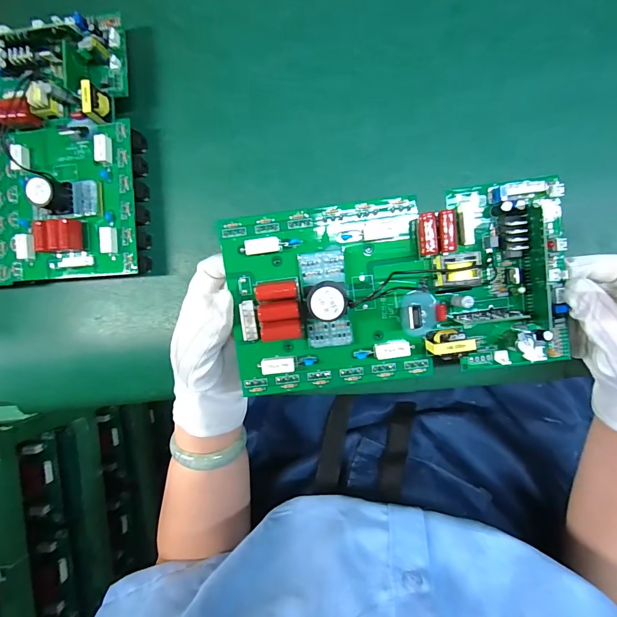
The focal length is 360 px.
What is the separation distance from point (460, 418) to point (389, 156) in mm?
306

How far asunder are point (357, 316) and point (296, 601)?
19.3cm

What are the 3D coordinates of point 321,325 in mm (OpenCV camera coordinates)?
(9, 12, 251)

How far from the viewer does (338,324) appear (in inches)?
9.86

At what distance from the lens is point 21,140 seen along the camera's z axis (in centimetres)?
32.9

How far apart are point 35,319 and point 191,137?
0.243 metres

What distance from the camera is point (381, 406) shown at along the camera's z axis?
451mm

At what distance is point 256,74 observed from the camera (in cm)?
32.8

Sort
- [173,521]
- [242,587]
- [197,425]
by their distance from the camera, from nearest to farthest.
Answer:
[242,587]
[197,425]
[173,521]

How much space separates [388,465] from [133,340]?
290mm

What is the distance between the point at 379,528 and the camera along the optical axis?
287mm

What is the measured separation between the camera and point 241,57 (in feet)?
1.084

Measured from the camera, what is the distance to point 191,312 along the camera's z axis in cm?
28.2

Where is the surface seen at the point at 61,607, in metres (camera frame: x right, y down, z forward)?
(-0.322, 0.391, 0.475)

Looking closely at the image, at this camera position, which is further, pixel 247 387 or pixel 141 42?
pixel 141 42

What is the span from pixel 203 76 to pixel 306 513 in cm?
40.8

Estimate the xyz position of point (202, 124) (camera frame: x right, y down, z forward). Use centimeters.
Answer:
(-9.9, -17.1, 33.8)

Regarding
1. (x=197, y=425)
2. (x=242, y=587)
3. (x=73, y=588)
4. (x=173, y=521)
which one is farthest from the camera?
(x=73, y=588)

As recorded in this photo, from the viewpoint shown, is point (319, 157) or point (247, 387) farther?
point (319, 157)

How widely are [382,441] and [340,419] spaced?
0.052 m

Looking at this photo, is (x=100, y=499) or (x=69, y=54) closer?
(x=69, y=54)

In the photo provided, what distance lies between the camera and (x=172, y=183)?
1.136 feet

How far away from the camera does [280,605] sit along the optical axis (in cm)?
23.8
